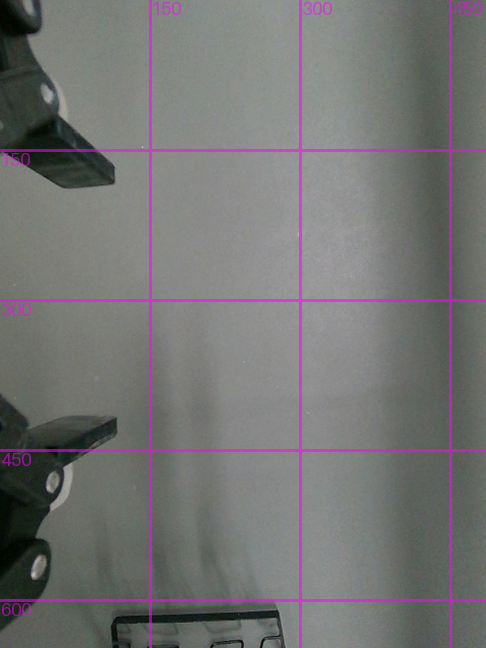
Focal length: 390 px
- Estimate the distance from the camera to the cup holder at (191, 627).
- Close to 51.9 centimetres.
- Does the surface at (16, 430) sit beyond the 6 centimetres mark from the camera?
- yes
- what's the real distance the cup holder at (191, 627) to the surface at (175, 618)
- Just about 2.4 centimetres.
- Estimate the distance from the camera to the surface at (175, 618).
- Roughly 52.1 centimetres from the viewpoint.
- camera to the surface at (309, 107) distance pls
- It's 52.2 centimetres away.
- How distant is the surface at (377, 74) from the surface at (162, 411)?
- Around 53.2 centimetres, point to point.
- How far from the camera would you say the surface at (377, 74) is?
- Depth: 51.3 centimetres.
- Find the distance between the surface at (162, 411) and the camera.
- The camera is 53.3 centimetres from the surface at (162, 411).
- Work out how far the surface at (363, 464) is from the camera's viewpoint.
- The surface at (363, 464) sits about 50.0 centimetres away.
